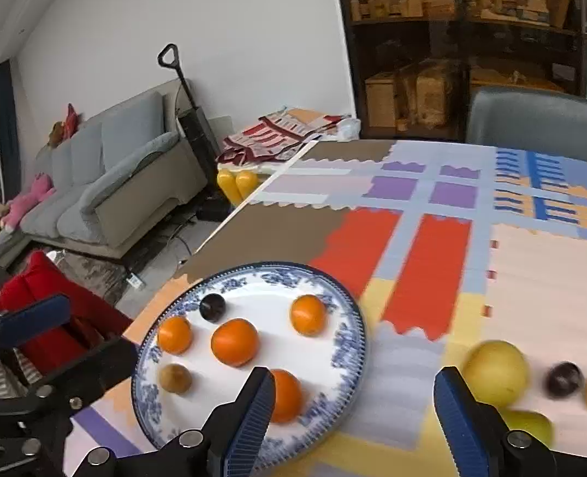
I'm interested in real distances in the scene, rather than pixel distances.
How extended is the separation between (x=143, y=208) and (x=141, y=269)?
352 millimetres

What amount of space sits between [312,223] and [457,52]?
1.03m

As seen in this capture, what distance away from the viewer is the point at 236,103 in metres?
1.84

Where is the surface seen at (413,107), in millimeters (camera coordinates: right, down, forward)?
(449, -534, 1212)

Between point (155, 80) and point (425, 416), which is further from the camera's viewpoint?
point (155, 80)

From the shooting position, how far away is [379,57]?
1.16 m

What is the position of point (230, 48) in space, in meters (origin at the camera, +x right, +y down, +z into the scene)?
(-0.387, -1.044, 1.627)

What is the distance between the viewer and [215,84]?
1.81m

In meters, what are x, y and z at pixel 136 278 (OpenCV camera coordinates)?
(-0.894, 0.192, 1.747)

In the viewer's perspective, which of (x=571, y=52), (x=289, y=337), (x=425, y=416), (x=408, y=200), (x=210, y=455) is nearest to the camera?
(x=210, y=455)

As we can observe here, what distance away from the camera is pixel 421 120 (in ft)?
4.01

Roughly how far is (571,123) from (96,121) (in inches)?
116.83

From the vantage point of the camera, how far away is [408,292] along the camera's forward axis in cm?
29.1

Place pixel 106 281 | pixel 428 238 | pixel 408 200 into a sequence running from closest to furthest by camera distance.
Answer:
pixel 428 238 → pixel 408 200 → pixel 106 281

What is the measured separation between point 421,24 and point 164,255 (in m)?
1.75

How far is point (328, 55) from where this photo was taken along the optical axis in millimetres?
1436

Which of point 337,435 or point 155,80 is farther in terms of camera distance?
point 155,80

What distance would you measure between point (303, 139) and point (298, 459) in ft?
4.21

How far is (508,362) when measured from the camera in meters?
0.16

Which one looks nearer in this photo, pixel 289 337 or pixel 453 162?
pixel 289 337

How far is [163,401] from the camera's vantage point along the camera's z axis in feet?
0.81

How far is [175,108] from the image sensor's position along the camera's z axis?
1.86 meters

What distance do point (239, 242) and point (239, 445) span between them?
0.36 m
